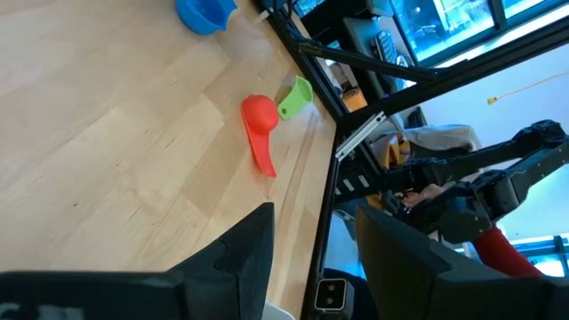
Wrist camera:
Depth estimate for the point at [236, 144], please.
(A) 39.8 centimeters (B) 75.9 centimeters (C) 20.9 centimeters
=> A
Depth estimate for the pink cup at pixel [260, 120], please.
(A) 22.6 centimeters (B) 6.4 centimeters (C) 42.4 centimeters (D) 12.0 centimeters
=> C
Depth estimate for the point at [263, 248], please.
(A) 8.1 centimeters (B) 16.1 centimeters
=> A
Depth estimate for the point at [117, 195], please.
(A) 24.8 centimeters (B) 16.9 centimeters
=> A
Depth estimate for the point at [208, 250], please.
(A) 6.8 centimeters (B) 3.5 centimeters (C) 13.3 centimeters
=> A
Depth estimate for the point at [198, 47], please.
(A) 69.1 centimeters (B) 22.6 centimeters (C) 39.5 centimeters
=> C
